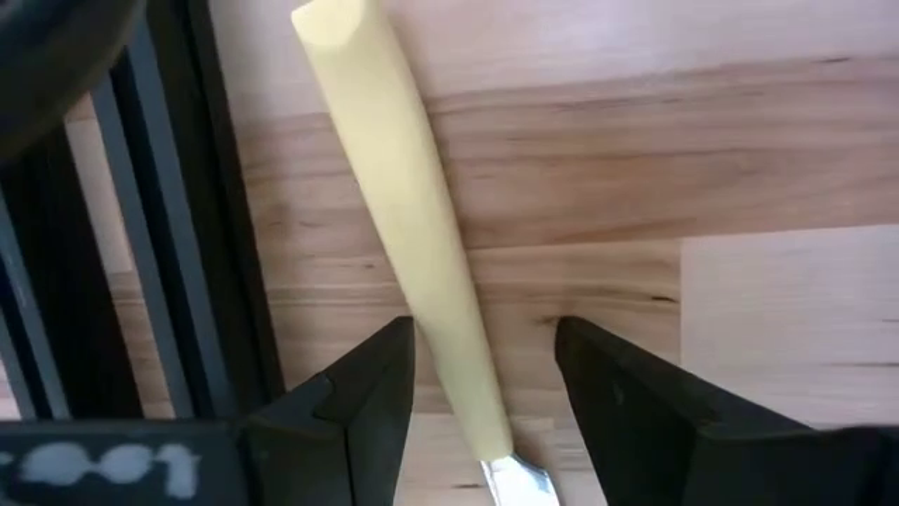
> The knife closer than 2 in to the fingertips? True or false?
True.
